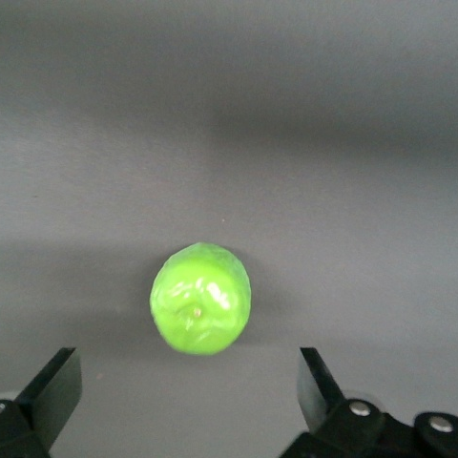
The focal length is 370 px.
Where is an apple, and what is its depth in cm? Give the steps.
Location: (199, 295)
Edges: (200, 242), (200, 354)
Size in pixels = 354 - 242 = 112 px
Physical size ≈ 7.8 cm
Depth = focal length * physical size / size in pixels = 370 * 7.8 / 112 = 25.8 cm
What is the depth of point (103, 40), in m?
0.290
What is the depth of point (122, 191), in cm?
30.0
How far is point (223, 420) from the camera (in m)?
0.316
